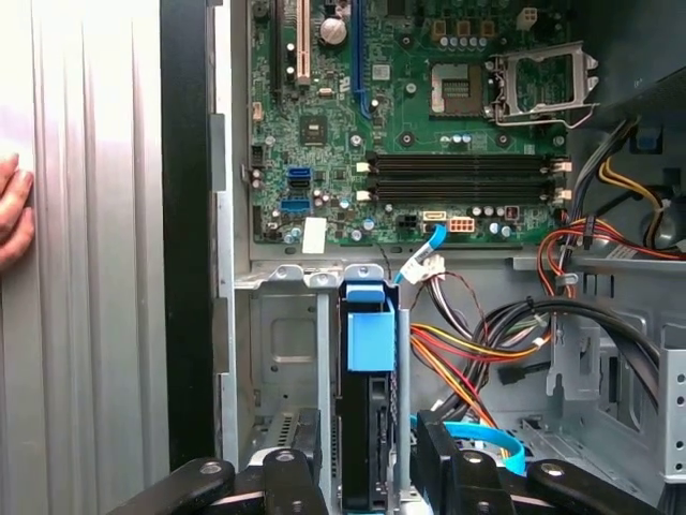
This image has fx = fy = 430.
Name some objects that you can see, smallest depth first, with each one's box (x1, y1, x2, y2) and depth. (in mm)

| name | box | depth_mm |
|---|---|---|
| bundled power cable | [411, 297, 659, 420] | 270 |
| bundled power cable | [537, 218, 686, 297] | 293 |
| bundled power cable | [598, 157, 663, 249] | 299 |
| bundled power cable | [558, 119, 638, 268] | 317 |
| green motherboard | [251, 0, 572, 247] | 324 |
| metal computer case | [210, 1, 686, 503] | 343 |

